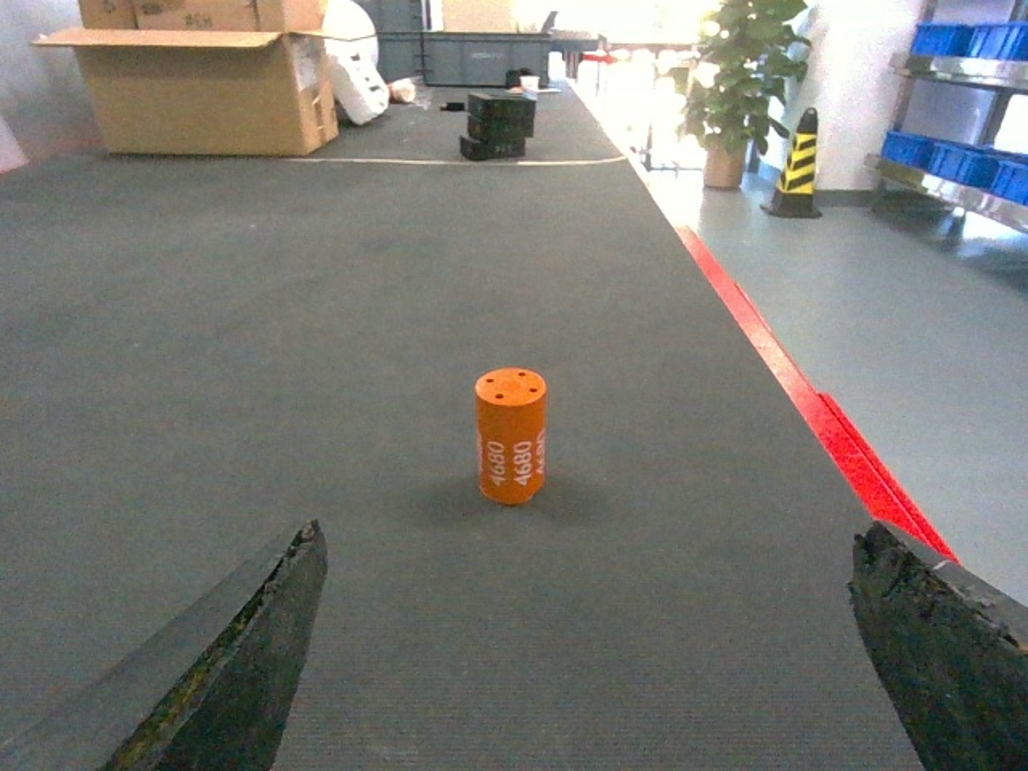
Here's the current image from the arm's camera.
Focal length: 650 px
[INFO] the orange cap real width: 43 millimetres
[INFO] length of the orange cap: 89 millimetres
